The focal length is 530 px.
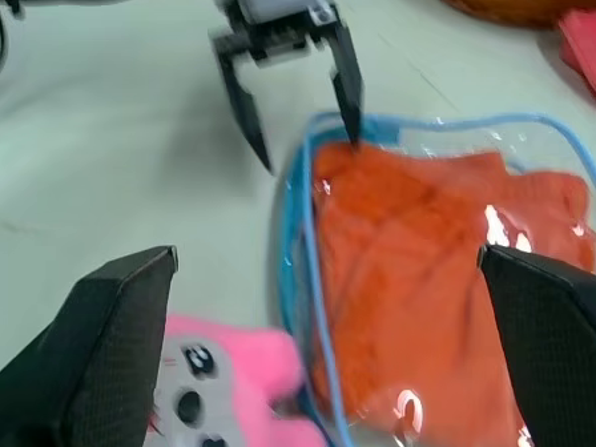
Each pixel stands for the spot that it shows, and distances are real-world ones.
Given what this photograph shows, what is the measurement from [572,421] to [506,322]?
0.024m

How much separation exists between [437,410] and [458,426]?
0.034 feet

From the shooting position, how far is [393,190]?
307 mm

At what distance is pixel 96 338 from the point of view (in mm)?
64

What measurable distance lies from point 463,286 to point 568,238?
7.6 centimetres

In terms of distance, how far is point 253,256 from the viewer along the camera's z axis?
0.294 metres

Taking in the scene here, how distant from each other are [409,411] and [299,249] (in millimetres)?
97

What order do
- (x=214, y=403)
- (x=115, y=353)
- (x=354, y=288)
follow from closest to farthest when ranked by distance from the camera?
(x=115, y=353) → (x=214, y=403) → (x=354, y=288)

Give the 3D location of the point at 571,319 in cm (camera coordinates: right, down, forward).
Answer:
(3.7, 1.3, 7.2)

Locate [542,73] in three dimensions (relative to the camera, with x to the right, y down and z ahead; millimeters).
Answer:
(233, -143, 503)

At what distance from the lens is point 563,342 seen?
7.4 centimetres

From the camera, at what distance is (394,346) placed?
0.241 meters

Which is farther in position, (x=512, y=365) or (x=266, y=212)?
(x=266, y=212)

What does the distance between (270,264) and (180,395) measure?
11.8 cm

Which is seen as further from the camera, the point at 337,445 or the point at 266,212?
the point at 266,212

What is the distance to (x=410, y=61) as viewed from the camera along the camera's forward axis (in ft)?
1.604

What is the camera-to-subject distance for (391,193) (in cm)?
30.6

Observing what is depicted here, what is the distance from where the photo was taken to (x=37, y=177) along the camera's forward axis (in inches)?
12.87

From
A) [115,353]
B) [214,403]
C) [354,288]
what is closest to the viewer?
[115,353]

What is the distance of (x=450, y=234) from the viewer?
287 millimetres

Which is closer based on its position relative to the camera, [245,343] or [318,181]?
[245,343]

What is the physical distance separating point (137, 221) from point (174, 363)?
14.0 cm

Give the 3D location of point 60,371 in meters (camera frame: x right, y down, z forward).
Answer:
(-0.027, 0.017, 0.060)
